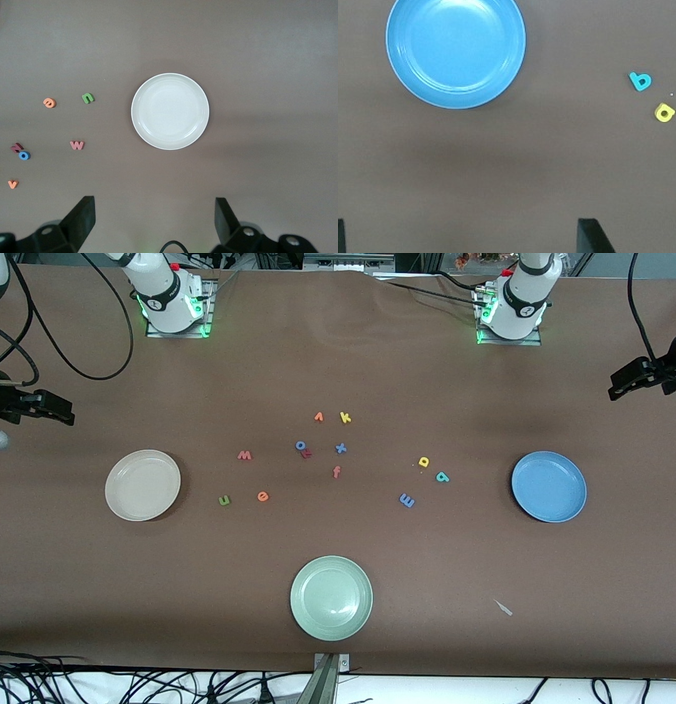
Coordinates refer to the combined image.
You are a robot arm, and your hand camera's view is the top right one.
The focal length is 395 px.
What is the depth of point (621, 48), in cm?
57.9
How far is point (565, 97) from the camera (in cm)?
59.4
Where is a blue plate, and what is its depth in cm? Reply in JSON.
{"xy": [454, 38], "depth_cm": 57.5}
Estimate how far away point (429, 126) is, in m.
0.60
